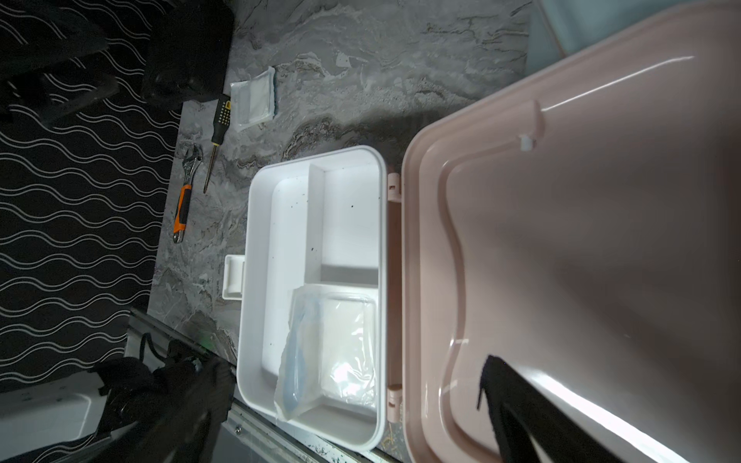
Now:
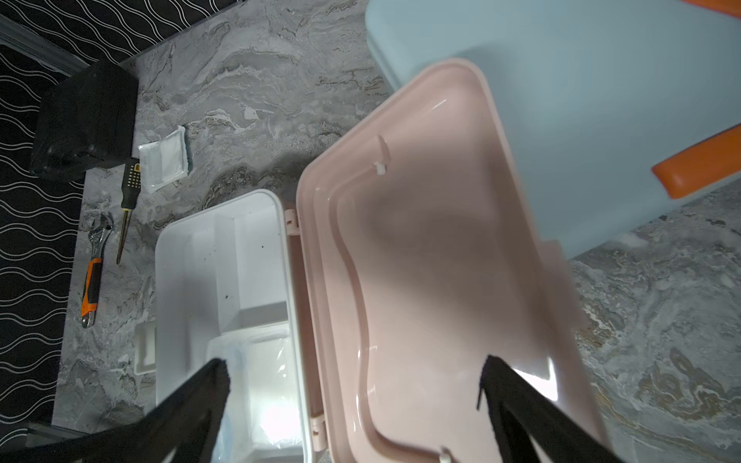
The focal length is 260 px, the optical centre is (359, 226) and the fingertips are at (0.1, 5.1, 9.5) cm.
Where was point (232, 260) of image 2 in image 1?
[320, 214]
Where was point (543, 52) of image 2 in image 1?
out of view
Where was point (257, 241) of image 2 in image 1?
[348, 199]
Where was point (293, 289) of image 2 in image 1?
[386, 259]
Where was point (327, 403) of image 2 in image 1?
[407, 380]
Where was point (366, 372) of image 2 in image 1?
[453, 364]
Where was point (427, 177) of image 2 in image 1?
[598, 163]
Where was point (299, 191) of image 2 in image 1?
[407, 155]
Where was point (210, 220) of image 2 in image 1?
[303, 169]
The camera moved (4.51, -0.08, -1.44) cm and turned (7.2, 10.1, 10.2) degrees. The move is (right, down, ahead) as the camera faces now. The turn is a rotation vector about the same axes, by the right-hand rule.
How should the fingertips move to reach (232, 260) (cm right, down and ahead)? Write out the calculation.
Same point in image 1: (320, 214)
Lens distortion: small
Corrected for the turn = (320, 214) rotated by (-7.2, -10.1, -10.2) degrees = (273, 259)
Parallax in x = 273 − 232 = 41 px
Pixels from centre = 273 − 359 = -86 px
Depth = (focal length × move right − pixels from centre × move ahead) / parallax = (260 × 4.51 − (-86) × (-1.44)) / 41 = (1172.6 − 123.84) / 41 = 1048.76 / 41 = 25.6 cm
Right of the camera ≈ -12.5 cm
Down from the camera ≈ 3.1 cm
Offset = (right, down, depth) − fingertips = (-12.5, 3.1, 25.6) − (0.1, 5.1, 9.5) = (-12.6, -2.0, 16.1) cm
Between the fingers? no
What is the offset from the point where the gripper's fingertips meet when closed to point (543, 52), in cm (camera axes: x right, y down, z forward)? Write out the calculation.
Same point in image 1: out of view, so can't triangulate
Depth ≈ 14.6 cm
Right of the camera ≈ 10.4 cm
Down from the camera ≈ -9.2 cm
Offset = (right, down, depth) − fingertips = (10.4, -9.2, 14.6) − (0.1, 5.1, 9.5) = (10.3, -14.3, 5.1) cm
Between the fingers? no
